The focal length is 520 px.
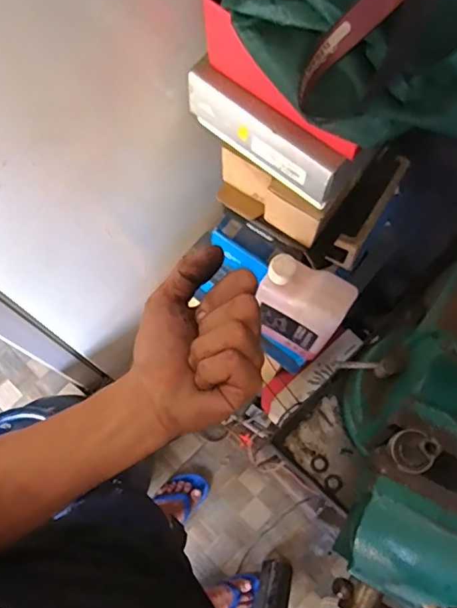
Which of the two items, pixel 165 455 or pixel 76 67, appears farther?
pixel 165 455

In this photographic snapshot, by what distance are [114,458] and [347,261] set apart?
1.759ft

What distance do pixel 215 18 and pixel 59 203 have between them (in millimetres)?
262

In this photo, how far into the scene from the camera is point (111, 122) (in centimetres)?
60.5

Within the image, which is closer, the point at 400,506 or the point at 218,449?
the point at 400,506

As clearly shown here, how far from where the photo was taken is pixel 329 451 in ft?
1.82

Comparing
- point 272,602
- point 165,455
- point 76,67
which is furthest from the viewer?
point 165,455

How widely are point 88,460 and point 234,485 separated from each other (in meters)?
1.08

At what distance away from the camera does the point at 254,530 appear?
51.97 inches

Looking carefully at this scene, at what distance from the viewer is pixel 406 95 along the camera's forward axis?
44.8cm

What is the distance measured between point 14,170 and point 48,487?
0.33 meters

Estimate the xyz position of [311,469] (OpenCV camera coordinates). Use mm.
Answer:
(91, 182, 549)

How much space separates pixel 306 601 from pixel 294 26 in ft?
4.16

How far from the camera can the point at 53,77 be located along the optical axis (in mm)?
495

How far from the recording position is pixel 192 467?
137.7cm

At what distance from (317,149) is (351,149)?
36mm

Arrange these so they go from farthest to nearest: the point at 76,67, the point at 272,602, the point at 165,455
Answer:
the point at 165,455, the point at 272,602, the point at 76,67

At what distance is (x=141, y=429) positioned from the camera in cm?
35.2

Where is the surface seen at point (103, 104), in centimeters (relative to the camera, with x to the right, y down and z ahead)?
(-13.2, -20.9, 57.3)

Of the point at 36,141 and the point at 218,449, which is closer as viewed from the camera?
the point at 36,141

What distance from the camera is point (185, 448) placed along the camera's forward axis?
1.39 meters

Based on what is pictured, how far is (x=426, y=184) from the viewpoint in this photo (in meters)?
0.89

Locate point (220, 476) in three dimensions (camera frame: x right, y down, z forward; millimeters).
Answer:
(-21, 475, 1373)
